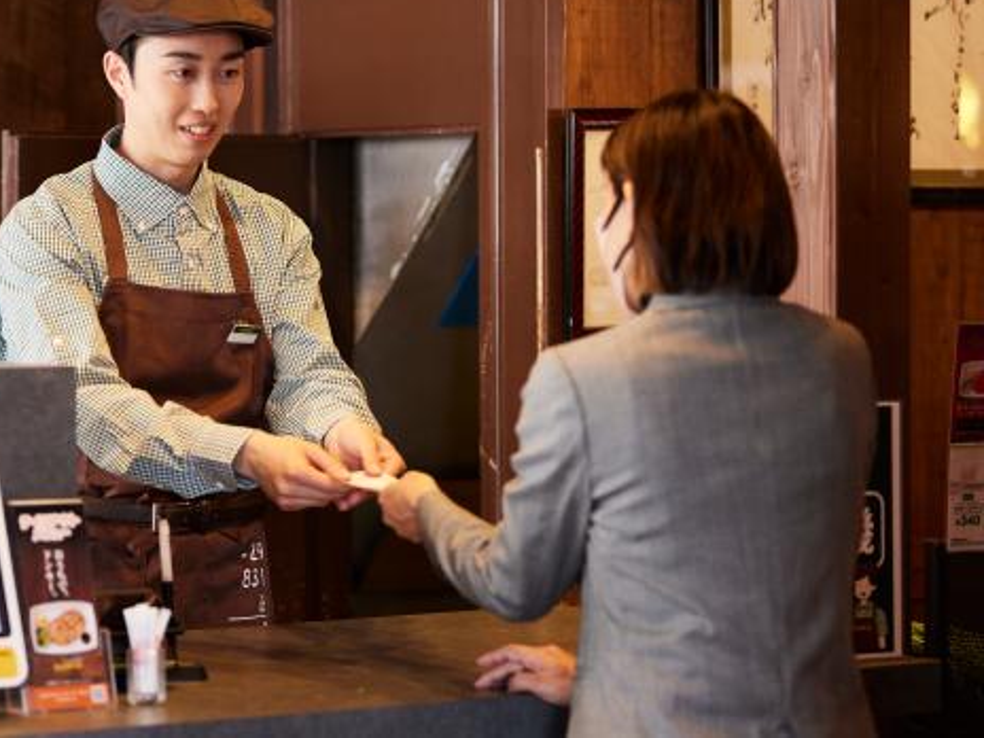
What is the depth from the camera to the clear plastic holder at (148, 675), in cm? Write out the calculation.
Opposite edges: (146, 645), (146, 705)
Real size across the view: about 6.8 cm
Size in pixels = 705 - 645 = 60 px
Focal length: about 2050 px
Distance = focal length * real size / size in pixels = 2050 * 6.8 / 60 = 232.3 cm
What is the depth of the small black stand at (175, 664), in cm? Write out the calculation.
Opposite edges: (172, 582), (181, 682)
Real size across the view: about 12.2 cm
Size in pixels = sqrt((181 - 172)^2 + (682 - 582)^2) = 100 px
Distance = focal length * real size / size in pixels = 2050 * 12.2 / 100 = 250.1 cm
